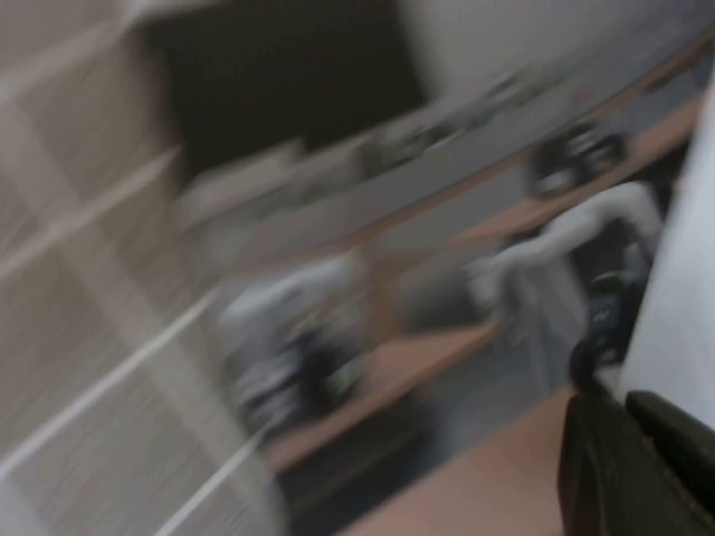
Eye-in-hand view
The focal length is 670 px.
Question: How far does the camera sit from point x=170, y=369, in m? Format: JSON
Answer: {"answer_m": 0.217}

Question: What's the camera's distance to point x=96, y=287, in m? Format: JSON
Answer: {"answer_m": 0.215}

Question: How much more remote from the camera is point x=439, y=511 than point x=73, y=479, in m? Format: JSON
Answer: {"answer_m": 0.039}

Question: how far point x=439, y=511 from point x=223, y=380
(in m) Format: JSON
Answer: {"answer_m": 0.089}

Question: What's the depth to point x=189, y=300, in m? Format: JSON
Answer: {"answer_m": 0.225}

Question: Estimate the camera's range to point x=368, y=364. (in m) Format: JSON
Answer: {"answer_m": 0.245}

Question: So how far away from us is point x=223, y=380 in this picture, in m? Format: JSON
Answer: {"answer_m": 0.223}

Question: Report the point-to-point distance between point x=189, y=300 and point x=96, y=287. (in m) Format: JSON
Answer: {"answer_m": 0.029}

